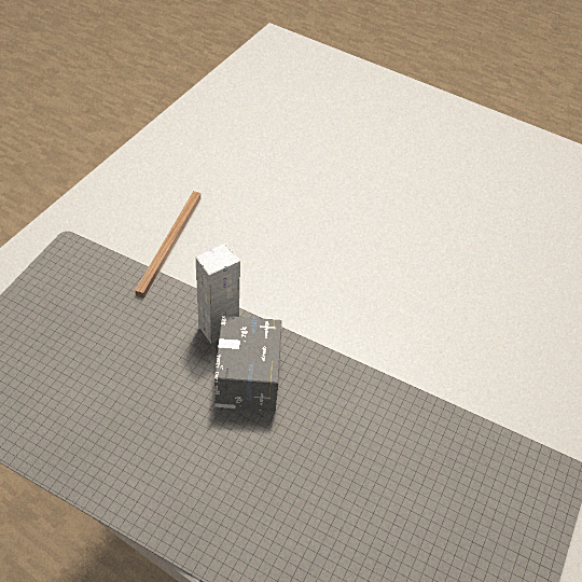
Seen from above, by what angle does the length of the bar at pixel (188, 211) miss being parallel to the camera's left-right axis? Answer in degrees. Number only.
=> 72
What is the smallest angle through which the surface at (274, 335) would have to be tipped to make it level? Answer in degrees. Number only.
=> 1
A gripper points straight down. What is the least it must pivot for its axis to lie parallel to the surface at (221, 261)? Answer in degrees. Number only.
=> 88
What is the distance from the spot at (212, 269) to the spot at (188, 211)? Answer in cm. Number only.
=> 18
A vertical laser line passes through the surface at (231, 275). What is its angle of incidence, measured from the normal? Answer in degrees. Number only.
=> 90
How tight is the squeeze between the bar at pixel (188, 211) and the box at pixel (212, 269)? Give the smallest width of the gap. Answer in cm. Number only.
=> 6
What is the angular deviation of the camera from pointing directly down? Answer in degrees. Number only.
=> 39
